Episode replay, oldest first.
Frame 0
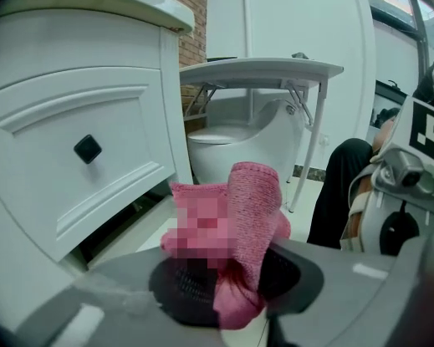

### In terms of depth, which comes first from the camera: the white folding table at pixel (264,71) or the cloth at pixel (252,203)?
the cloth

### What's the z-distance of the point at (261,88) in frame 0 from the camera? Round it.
73cm

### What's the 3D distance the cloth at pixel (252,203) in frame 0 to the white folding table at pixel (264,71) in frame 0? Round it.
57cm

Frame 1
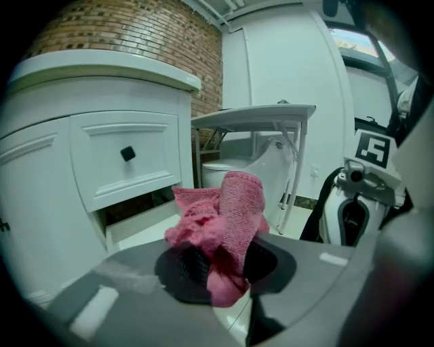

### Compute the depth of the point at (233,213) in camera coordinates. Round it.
7cm

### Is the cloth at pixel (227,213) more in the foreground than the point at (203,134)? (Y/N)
Y

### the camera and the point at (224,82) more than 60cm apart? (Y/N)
Y

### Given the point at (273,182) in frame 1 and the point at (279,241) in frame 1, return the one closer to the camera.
the point at (279,241) in frame 1

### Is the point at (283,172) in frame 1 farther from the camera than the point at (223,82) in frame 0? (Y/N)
N

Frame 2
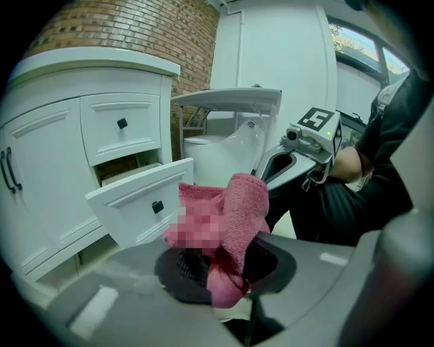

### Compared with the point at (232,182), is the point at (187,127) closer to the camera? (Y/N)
N

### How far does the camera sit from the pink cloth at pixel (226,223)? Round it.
7cm

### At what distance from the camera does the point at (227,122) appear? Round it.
113cm

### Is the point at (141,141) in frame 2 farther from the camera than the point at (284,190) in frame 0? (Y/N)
N

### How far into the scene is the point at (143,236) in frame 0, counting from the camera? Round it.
27cm

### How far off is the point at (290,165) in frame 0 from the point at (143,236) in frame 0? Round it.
68cm

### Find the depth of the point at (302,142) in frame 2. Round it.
14cm

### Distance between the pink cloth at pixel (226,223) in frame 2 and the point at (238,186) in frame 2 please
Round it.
3cm

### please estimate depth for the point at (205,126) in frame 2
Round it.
118cm

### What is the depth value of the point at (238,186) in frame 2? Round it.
8cm

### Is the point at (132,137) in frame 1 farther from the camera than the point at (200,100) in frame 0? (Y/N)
N

